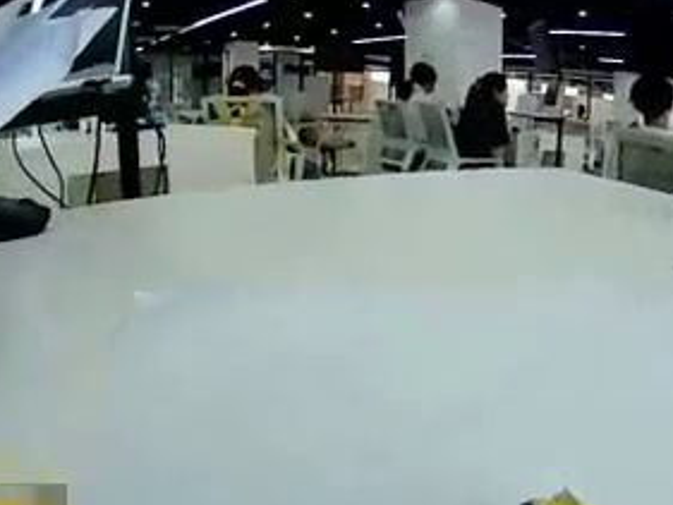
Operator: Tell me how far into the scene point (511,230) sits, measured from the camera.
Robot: 17.3 inches from the camera.
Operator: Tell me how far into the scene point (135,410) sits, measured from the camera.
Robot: 6.2 inches from the camera.
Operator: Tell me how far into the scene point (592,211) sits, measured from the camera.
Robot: 22.3 inches from the camera.
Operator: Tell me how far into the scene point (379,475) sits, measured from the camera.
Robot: 5.3 inches from the camera.
